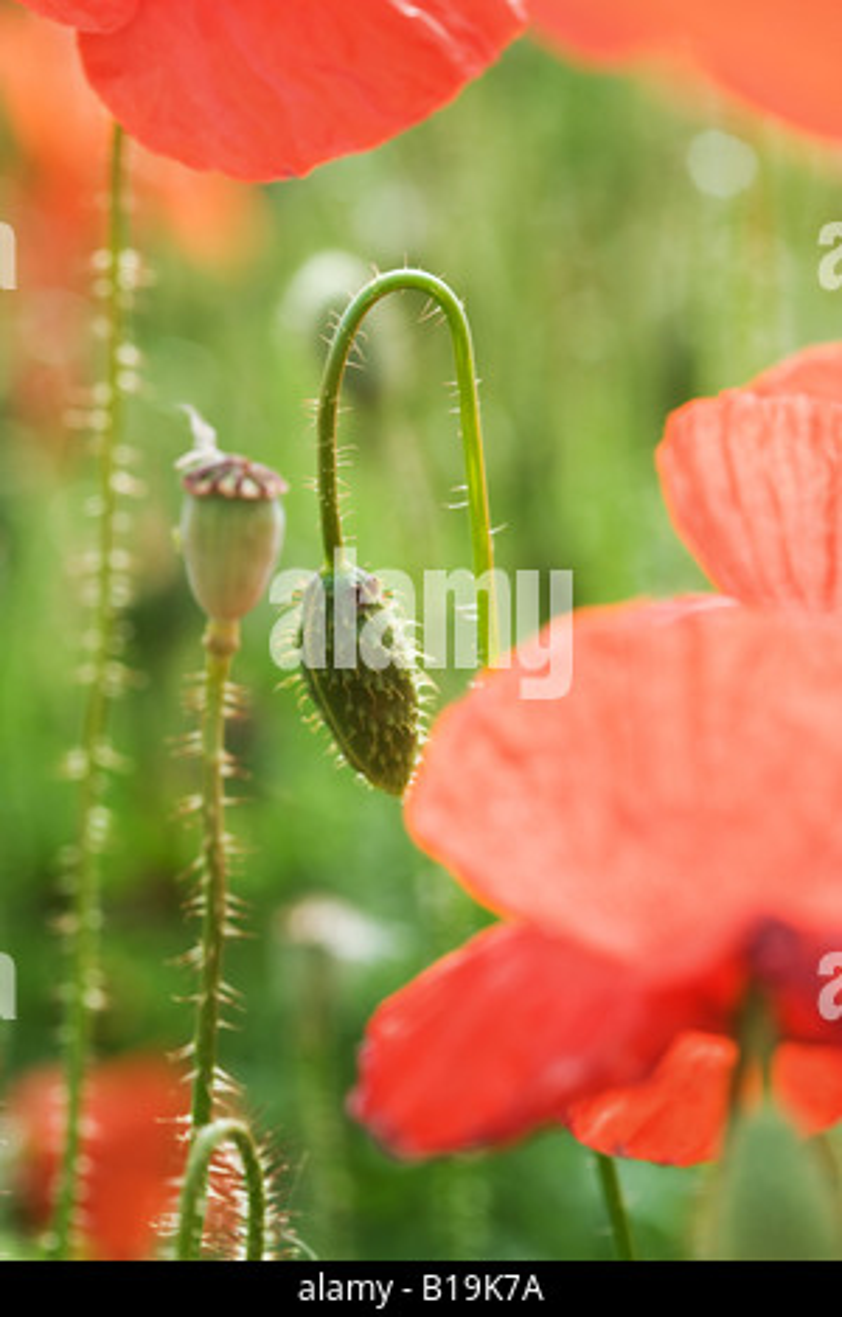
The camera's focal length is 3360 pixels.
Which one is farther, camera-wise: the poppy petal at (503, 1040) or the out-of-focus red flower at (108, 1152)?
out-of-focus red flower
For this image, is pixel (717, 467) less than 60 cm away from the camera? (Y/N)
Y.
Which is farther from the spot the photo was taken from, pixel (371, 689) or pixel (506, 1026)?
pixel (371, 689)
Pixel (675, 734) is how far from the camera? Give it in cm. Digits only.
23.6
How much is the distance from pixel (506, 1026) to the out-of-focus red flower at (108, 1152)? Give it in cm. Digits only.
25.9
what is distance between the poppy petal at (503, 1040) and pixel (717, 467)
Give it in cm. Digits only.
7.3
